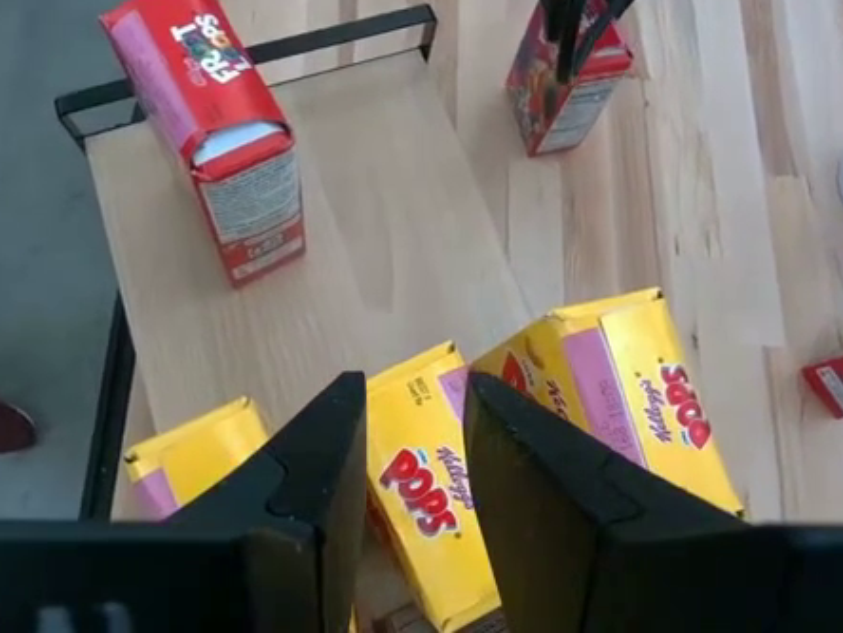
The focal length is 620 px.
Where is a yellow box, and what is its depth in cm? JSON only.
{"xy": [192, 455], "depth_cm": 17.1}
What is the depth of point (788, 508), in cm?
43.8
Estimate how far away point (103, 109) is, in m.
0.308
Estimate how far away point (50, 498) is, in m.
1.235
